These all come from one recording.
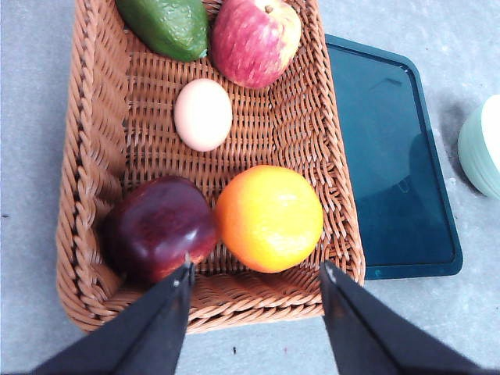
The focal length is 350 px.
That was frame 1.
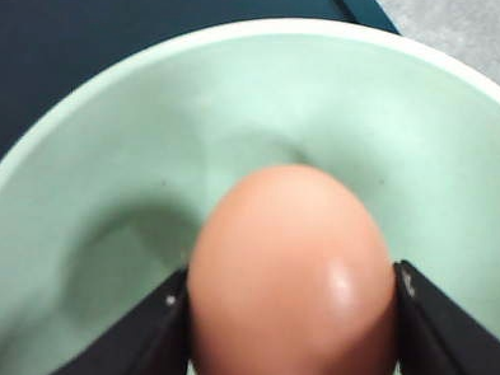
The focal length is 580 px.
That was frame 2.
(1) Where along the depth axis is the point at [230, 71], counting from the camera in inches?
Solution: approximately 5 in
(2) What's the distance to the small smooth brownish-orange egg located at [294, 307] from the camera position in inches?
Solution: approximately 4 in
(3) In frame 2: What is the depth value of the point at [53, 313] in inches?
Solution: approximately 5 in
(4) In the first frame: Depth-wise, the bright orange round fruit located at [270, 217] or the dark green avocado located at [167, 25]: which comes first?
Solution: the bright orange round fruit
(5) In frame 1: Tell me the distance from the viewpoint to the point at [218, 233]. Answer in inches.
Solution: approximately 10 in
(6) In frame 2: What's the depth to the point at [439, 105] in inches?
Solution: approximately 5 in
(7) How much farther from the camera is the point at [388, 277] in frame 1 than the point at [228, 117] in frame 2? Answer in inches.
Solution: 8 in
